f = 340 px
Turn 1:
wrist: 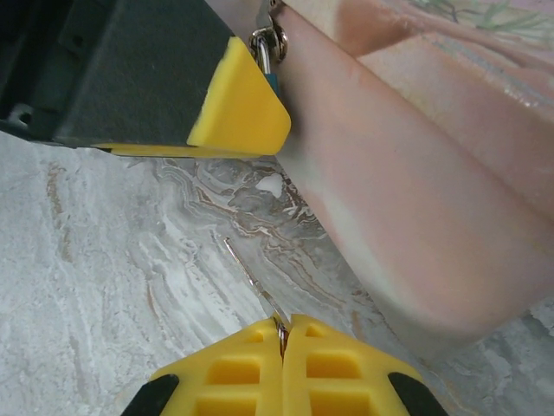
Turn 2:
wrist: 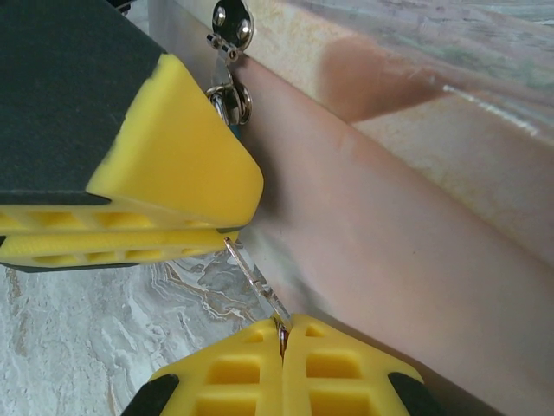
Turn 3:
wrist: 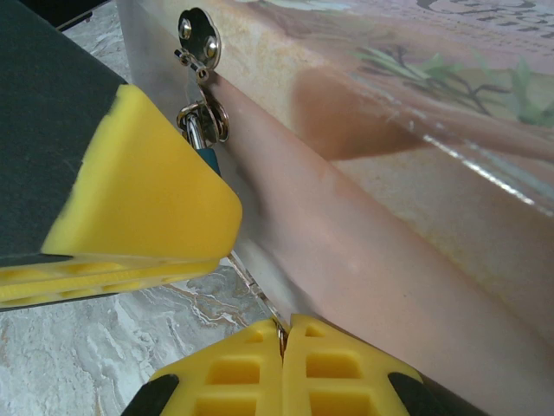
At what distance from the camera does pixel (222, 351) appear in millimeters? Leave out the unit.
73

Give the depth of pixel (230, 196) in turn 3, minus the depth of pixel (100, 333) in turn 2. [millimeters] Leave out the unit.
-140

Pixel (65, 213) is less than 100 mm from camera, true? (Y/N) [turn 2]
Y.

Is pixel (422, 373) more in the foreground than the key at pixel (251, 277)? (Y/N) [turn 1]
Y.

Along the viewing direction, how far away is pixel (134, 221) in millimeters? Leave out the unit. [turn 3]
62

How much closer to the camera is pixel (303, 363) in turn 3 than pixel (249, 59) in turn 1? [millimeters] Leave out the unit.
35

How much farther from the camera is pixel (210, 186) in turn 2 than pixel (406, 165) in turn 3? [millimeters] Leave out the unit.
29

